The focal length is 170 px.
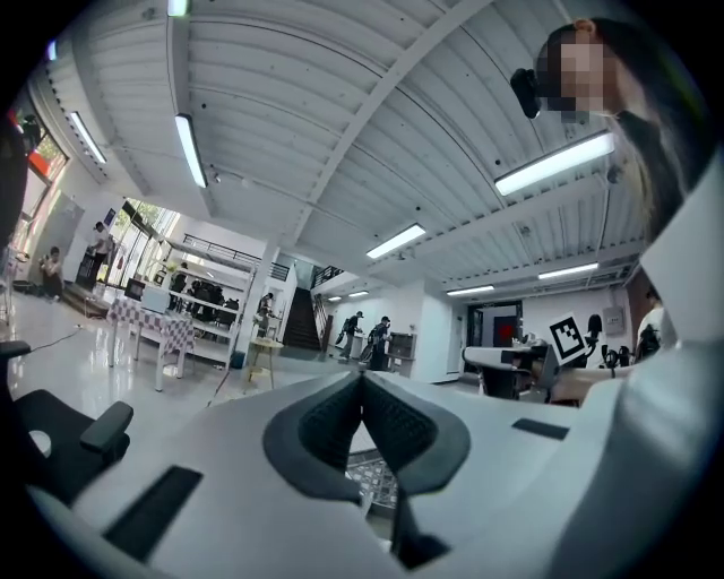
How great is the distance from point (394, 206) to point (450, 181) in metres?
0.82

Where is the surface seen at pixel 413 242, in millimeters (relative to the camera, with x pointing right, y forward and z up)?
(953, 2950, 829)

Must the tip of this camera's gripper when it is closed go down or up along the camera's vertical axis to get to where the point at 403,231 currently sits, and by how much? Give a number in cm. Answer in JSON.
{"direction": "up", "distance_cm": 79.9}

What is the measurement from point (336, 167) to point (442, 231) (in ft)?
6.04

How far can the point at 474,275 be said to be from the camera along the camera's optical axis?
3.63 m

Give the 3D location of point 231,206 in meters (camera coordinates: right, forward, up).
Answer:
(-2.375, 2.523, 1.512)

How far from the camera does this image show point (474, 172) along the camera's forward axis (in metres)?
1.44

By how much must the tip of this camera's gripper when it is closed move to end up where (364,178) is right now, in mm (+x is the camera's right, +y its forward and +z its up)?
(43, 1744, 1389)

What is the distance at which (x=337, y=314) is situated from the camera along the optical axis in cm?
503.4

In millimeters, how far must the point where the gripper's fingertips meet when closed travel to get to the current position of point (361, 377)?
12

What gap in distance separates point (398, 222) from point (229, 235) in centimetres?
403.0

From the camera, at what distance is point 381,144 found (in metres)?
1.40

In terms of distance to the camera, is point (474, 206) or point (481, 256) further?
point (481, 256)

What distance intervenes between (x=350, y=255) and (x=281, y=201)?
6.180ft

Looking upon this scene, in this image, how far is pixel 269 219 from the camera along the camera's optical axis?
9.433 feet

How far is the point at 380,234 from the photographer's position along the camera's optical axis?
115.30 inches

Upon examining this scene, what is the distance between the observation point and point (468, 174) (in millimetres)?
1485

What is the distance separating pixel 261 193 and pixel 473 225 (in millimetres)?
3205

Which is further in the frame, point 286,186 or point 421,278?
point 421,278

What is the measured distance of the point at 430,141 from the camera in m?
1.27

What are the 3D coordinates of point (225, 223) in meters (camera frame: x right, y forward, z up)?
(-2.710, 2.789, 1.311)

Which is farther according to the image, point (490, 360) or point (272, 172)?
point (272, 172)

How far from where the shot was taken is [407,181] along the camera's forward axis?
1781 millimetres

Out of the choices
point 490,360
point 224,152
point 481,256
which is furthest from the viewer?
point 481,256

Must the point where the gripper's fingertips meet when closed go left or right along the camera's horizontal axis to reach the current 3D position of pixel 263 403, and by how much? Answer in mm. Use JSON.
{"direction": "left", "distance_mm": 52}

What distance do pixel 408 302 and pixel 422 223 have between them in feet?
7.38

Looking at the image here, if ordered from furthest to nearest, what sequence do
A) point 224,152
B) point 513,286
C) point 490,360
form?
1. point 513,286
2. point 224,152
3. point 490,360
